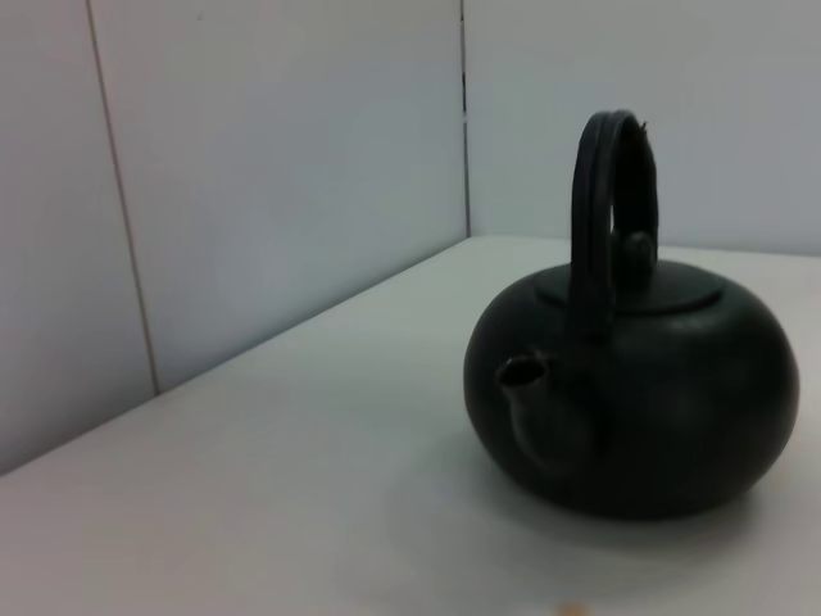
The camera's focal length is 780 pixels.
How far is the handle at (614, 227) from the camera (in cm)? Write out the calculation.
Real span: about 8.4 cm
Edges: (610, 325), (619, 110)
Apparent span = sqrt((619 - 610)^2 + (325 - 110)^2) = 215 px
Distance = focal length * real span / apparent span = 780 * 8.4 / 215 = 30.5 cm
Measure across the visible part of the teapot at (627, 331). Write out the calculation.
Real span: about 11.5 cm
Edges: (478, 434), (712, 274)
Apparent span = sqrt((712 - 478)^2 + (434 - 274)^2) = 283 px
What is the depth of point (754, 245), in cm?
68.4
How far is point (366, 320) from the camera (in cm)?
57.3
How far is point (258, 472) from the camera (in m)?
0.37
